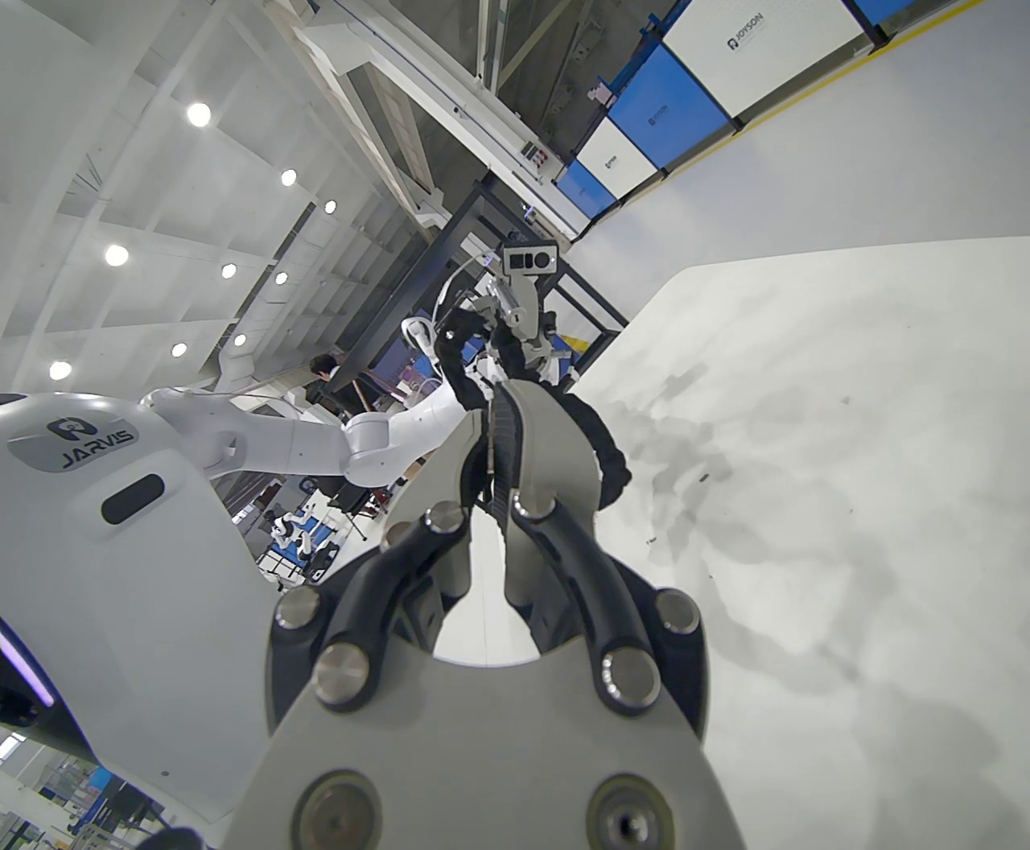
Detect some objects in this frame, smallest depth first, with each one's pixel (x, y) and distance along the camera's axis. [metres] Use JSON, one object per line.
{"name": "black metal frame", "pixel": [429, 270], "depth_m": 1.242}
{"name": "white partition panel", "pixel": [741, 51], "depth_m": 3.079}
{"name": "blue partition panel", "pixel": [662, 110], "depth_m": 4.052}
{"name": "white partition panel", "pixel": [608, 154], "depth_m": 5.037}
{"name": "blue partition panel", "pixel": [578, 183], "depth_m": 5.679}

